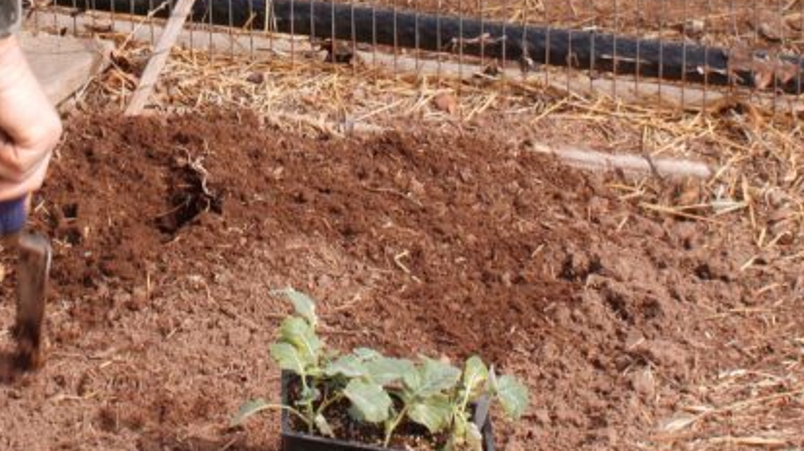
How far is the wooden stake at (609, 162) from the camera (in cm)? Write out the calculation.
Edge pixels: (535, 154), (713, 173)
Actual span ≈ 35.3 cm
Span in the image = √((713 − 535)² + (173 − 154)²) = 179 px
Focal length ≈ 2050 px
Distance from the camera = focal length × actual span ÷ span in the image = 2050 × 35.3 ÷ 179 = 404.3 cm
